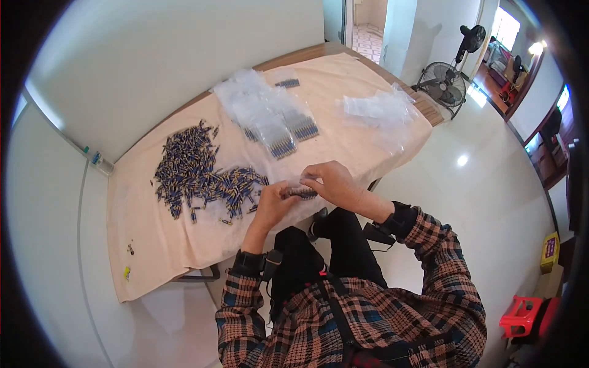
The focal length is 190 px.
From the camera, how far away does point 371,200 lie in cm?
31.8

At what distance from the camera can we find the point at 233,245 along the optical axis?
0.420 meters

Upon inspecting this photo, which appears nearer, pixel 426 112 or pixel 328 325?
pixel 328 325

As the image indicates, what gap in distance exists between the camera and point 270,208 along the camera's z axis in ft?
1.211

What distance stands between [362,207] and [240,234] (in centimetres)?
28.4

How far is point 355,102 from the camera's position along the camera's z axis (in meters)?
0.521

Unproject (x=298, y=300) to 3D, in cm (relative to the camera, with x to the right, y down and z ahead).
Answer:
(1.0, 29.4, 43.2)

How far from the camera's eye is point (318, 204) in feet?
1.485

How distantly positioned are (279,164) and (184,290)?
3.185 feet

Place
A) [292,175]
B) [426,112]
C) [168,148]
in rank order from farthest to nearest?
[168,148], [426,112], [292,175]

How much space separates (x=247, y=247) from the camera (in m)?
0.352

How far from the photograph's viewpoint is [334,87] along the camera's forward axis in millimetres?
588

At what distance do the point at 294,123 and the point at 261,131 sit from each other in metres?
0.103

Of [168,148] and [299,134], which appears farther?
[168,148]

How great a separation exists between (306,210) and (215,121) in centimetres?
44.8

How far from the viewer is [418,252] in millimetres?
292

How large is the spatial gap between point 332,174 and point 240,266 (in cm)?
25.0

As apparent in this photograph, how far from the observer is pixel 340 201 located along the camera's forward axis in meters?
0.324

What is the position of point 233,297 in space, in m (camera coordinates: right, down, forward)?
(-0.122, 0.219, 0.315)

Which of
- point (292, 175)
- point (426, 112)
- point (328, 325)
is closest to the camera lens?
point (328, 325)

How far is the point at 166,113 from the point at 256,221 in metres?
0.821

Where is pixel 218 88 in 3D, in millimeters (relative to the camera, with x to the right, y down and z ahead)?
(-293, -385, 613)
